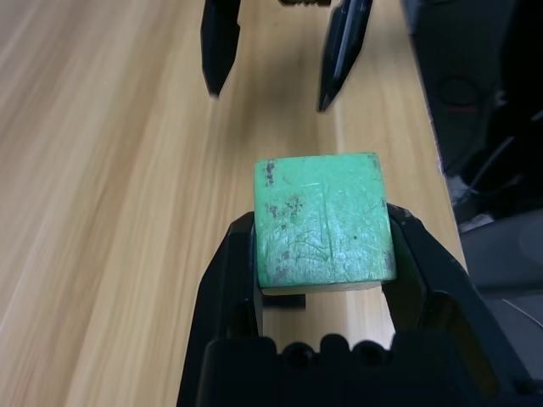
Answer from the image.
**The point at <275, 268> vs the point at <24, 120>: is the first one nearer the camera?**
Yes.

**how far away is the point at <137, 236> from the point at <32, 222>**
11.6 cm.

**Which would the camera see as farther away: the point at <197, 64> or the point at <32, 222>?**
The point at <197, 64>.

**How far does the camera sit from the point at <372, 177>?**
10.8 cm.

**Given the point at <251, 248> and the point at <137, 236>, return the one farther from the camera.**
The point at <137, 236>.

